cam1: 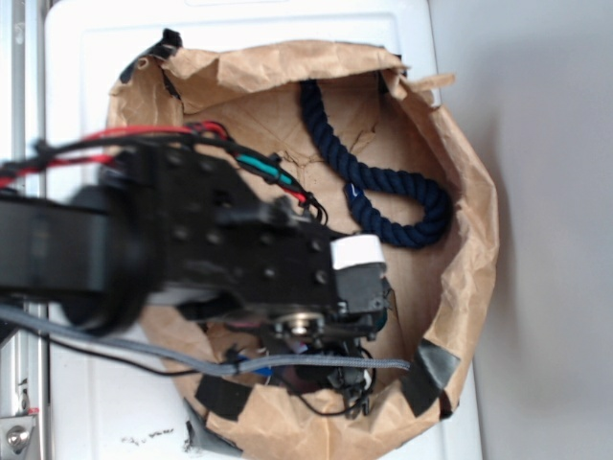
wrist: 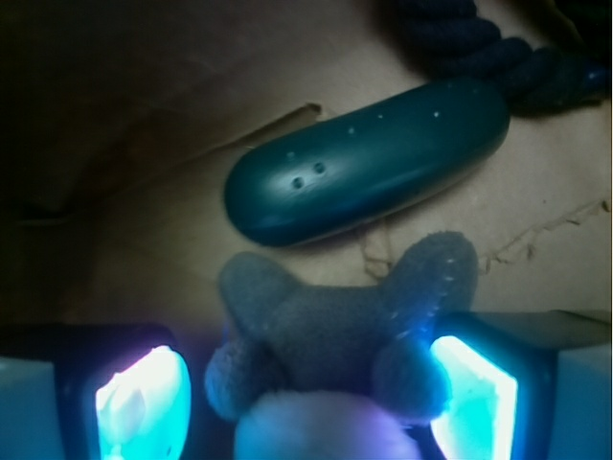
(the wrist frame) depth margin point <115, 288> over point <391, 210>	2.7 centimeters
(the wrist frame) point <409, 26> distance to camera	7.8 centimeters
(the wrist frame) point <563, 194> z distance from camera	8.2 centimeters
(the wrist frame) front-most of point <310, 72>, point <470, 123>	point <470, 123>
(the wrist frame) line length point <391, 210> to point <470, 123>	2.6 centimeters
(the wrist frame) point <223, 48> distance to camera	8.6 centimeters
